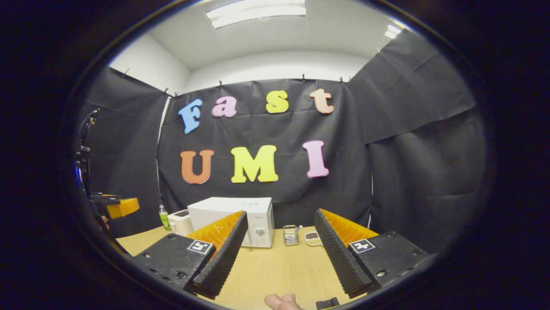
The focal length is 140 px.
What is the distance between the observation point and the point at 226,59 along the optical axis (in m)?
1.190

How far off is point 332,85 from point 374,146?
2.462 feet

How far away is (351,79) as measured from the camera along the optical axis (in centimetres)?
100.0

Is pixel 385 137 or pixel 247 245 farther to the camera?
pixel 385 137

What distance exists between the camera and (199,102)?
100.8cm

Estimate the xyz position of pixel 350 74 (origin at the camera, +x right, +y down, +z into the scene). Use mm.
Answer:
(863, -1095, 1127)

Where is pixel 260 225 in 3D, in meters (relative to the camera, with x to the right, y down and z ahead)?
(-0.071, 0.352, 0.568)

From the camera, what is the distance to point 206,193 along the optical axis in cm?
96.7

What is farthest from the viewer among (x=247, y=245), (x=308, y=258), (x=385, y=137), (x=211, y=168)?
(x=211, y=168)

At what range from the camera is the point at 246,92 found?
42.05 inches

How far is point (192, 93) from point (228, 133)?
63.3 cm

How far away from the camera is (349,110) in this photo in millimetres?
1030

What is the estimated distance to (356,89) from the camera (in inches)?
37.94

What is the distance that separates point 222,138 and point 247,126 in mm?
226

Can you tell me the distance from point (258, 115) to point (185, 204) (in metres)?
1.039

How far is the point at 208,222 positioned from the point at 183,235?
0.250 meters

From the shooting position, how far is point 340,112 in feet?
3.307

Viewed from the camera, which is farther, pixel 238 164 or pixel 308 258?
pixel 238 164

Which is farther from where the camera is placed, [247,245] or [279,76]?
[279,76]

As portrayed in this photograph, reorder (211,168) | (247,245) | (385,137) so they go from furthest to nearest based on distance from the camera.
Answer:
(211,168) > (385,137) > (247,245)

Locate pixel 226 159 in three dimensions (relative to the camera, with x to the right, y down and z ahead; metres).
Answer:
(-0.383, 0.007, 1.024)

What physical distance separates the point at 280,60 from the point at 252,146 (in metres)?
1.212

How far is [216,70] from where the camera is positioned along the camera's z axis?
1.099 m
